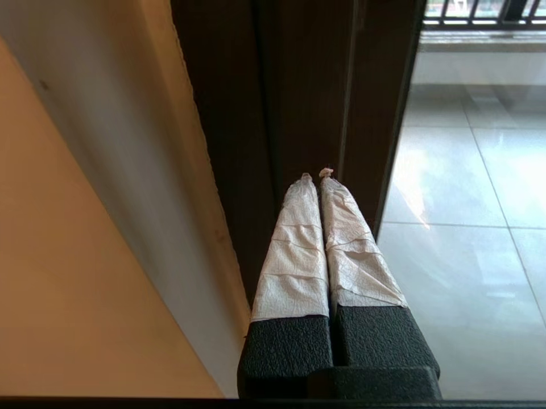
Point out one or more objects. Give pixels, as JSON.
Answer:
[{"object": "dark stile", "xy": [306, 86]}]

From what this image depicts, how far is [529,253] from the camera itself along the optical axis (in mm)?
1191

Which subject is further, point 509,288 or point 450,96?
point 450,96

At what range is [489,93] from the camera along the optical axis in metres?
1.636

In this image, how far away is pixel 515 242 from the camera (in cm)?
122.4

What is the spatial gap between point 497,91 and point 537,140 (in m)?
0.281

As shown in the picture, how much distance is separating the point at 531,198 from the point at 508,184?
9.3 centimetres

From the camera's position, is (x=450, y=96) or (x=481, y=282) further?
(x=450, y=96)

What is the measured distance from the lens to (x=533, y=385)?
0.964 metres

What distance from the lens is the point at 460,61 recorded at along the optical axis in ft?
5.043

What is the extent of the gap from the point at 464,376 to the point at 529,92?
128.7 cm

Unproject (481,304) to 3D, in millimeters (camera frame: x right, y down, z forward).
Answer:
(649, 310, 1119)

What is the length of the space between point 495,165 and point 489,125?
0.238 meters

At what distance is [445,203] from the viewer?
136.3cm

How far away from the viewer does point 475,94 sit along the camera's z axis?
1.645m

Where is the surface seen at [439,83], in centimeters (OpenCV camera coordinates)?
(73.4, -53.4, 160.6)

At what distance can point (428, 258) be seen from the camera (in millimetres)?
1237
